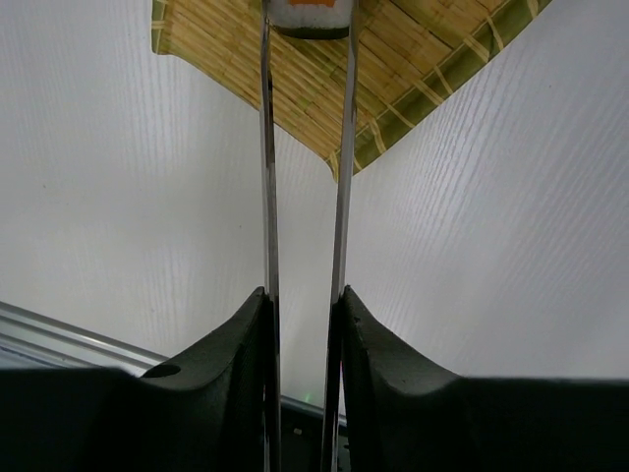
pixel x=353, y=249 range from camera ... 271 mm.
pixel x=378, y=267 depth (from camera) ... 274 mm.
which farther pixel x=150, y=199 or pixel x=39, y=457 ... Pixel x=150, y=199.
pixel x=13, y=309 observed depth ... 396 mm.
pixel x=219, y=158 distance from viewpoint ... 258 mm.
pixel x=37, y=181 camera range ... 301 mm.
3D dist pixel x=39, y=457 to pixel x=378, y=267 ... 254 mm.
